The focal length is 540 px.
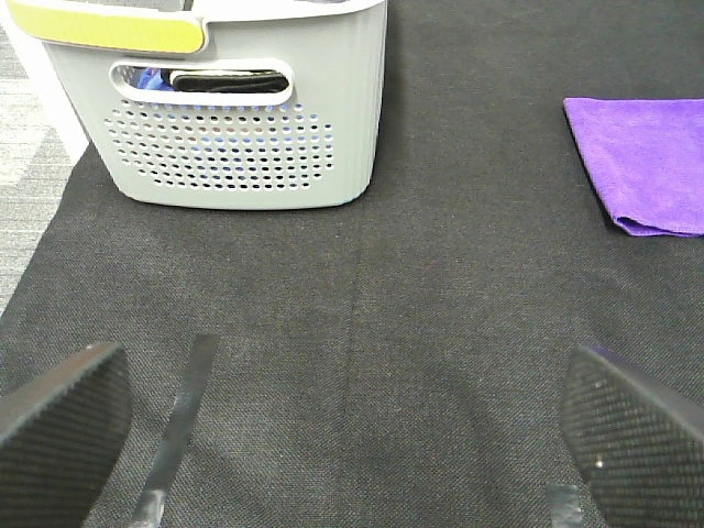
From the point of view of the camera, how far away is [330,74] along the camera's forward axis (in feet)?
1.164

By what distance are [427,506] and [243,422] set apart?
0.124 metres

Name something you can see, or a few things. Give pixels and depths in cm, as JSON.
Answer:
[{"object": "towel", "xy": [644, 165], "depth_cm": 47.2}]

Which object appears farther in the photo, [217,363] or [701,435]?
[217,363]

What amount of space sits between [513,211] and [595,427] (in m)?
0.371

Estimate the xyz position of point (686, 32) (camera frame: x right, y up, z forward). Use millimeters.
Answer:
(374, 231, 608)

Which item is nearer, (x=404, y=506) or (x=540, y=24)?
(x=404, y=506)

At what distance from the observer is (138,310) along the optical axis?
0.413m

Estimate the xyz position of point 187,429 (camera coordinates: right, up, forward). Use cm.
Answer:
(-10.4, -12.2, 35.0)

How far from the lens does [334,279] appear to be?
422mm

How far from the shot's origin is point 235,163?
419 mm

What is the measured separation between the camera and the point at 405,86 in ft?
1.872

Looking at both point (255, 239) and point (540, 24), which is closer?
point (255, 239)

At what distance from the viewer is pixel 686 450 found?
0.079 metres

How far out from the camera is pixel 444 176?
1.593 feet

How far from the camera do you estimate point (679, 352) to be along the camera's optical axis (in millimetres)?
370

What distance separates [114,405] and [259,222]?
36.1 cm

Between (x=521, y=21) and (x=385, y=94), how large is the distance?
0.209 m
